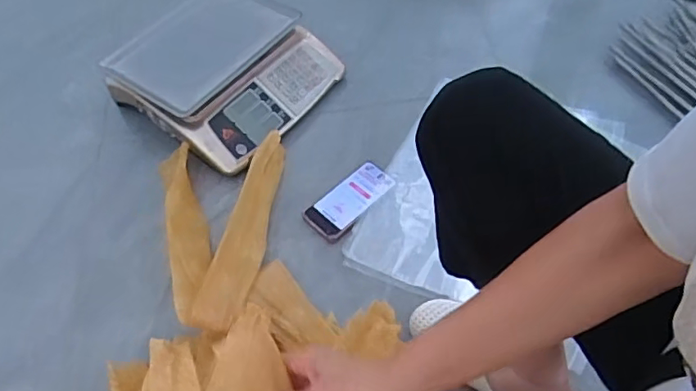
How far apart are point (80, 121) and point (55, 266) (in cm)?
33.7

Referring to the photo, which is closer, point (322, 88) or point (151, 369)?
point (151, 369)

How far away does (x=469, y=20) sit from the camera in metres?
1.181

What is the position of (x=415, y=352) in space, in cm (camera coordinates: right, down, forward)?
(5.5, 12.7, 44.7)

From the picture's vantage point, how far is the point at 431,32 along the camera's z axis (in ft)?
3.815

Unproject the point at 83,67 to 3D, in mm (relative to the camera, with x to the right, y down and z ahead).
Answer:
(-532, -258, 1126)

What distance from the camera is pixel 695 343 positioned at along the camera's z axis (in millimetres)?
290

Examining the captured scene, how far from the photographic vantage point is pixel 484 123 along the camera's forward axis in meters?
0.510

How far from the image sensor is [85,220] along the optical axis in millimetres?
919

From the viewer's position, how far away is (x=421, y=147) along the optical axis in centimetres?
52.2

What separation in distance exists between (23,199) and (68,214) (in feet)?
0.325

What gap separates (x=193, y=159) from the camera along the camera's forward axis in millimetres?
1008

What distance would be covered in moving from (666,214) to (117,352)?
0.806 metres

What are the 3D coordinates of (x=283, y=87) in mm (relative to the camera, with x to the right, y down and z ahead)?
(-119, -201, 1033)

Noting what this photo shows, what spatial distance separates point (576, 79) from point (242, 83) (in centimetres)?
63.0

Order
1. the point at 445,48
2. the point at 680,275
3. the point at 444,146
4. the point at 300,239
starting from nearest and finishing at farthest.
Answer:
the point at 680,275 < the point at 444,146 < the point at 300,239 < the point at 445,48

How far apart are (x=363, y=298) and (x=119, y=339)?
39.6cm

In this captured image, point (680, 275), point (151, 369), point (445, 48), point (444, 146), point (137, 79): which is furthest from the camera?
point (445, 48)

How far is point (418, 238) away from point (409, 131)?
250 millimetres

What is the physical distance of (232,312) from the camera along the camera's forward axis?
2.586 feet

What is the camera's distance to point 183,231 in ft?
2.721

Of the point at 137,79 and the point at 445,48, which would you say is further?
the point at 445,48
